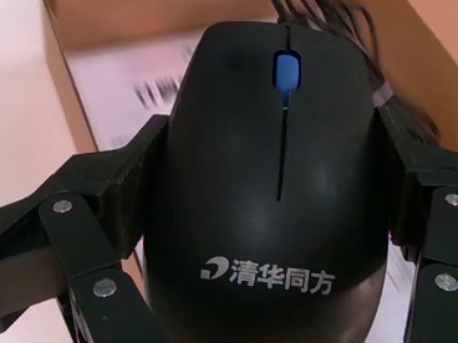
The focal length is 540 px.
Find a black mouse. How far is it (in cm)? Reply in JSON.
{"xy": [265, 239], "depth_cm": 11.9}
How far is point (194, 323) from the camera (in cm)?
12.0
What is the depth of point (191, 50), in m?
0.304
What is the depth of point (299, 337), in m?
0.118
